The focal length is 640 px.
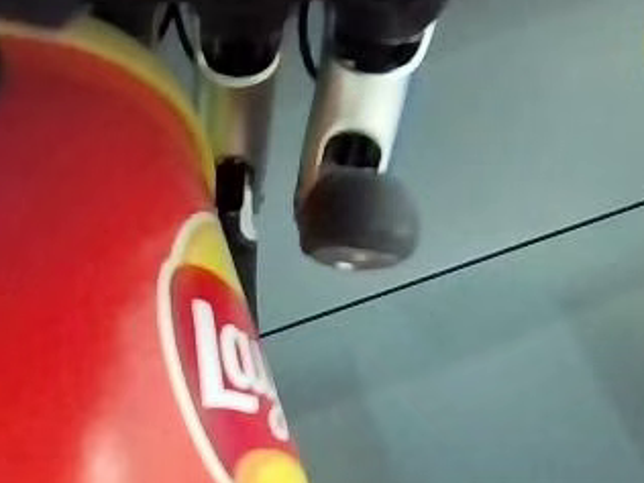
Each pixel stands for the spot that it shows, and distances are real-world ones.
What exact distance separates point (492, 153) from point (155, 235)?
1.038 feet

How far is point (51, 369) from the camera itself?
61 millimetres

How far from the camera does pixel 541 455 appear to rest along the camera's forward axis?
0.956 feet

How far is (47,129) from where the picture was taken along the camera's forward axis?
77 millimetres

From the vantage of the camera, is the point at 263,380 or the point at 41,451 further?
the point at 263,380

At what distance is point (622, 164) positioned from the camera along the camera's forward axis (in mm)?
381

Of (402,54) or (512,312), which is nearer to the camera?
(402,54)

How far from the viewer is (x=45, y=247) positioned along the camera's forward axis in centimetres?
6.8

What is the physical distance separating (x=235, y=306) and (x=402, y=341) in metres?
0.232

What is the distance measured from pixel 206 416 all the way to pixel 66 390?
0.62 inches

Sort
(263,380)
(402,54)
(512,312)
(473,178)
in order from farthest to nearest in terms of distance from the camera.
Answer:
(473,178) > (512,312) > (402,54) > (263,380)

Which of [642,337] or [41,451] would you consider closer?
[41,451]

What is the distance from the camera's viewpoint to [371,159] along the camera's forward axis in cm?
13.0

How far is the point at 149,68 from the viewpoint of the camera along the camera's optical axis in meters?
0.095

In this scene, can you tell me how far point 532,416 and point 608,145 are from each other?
160mm

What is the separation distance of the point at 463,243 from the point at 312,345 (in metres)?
0.094

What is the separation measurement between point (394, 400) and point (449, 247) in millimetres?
86

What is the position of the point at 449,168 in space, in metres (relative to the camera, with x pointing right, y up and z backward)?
(0.062, 0.036, -0.363)

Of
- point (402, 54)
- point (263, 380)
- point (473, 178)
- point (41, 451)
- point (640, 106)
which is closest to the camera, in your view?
point (41, 451)

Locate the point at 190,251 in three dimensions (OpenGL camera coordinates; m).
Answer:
(-0.016, -0.001, -0.079)

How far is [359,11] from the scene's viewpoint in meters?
0.109

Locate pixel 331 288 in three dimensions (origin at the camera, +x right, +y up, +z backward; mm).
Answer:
(4, -22, -314)

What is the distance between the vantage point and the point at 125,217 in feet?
0.246
